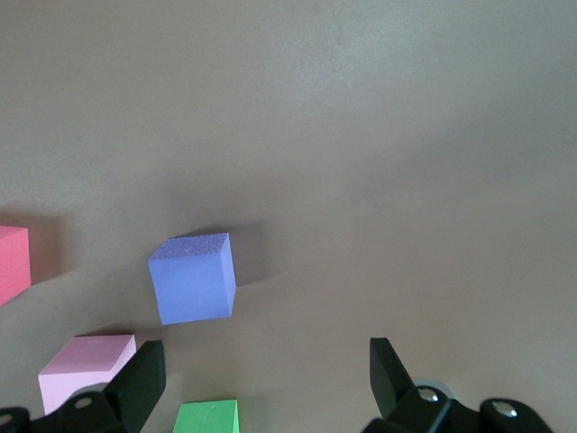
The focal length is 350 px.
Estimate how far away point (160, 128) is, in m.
0.316
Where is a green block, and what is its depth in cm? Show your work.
Position in the image: (207, 417)
Edges: (178, 416), (237, 416)
Span in the image = 237 - 178 = 59 px
Real span ≈ 6.4 cm
Depth = focal length · real span / span in the image = 350 · 6.4 / 59 = 38.0 cm
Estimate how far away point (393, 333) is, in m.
0.383
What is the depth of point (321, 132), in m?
0.327
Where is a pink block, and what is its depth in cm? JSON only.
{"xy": [88, 361], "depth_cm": 31.8}
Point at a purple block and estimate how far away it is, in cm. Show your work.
Position in the image: (191, 268)
Edges: (187, 237), (197, 320)
Span in the image = √((197 - 187)² + (320 - 237)²) = 84 px
Real span ≈ 7.6 cm
Depth = focal length · real span / span in the image = 350 · 7.6 / 84 = 31.7 cm
